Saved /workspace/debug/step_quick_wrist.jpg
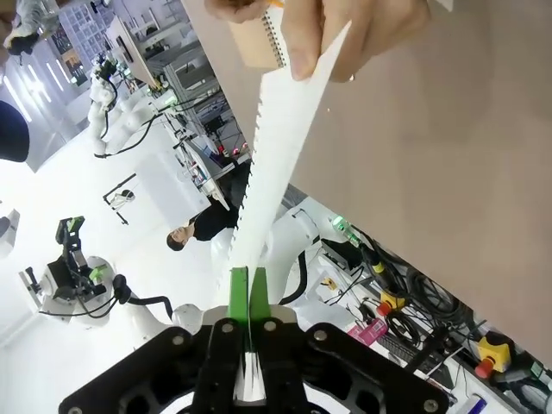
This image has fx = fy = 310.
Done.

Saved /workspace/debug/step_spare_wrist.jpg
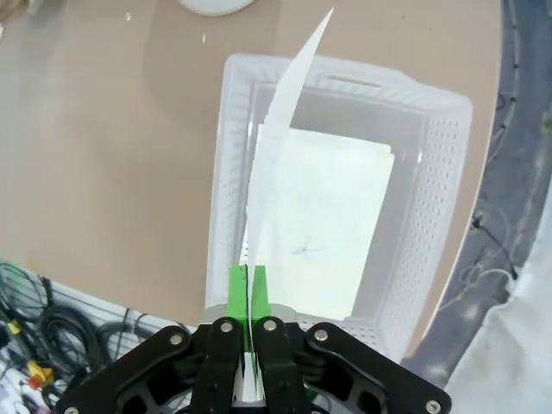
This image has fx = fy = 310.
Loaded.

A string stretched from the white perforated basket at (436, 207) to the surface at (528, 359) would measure 123.0 centimeters.
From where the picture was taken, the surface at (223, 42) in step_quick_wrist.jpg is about 54.5 centimeters away.
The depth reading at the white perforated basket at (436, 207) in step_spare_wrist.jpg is 26.6 centimeters.
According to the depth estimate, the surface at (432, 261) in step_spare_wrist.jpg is 26.4 centimeters from the camera.
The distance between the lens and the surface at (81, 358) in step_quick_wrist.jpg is 249.4 centimeters.
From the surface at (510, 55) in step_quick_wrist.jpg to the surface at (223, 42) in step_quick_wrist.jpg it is 52.4 centimeters.
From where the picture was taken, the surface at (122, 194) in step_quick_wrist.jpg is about 254.8 centimeters away.
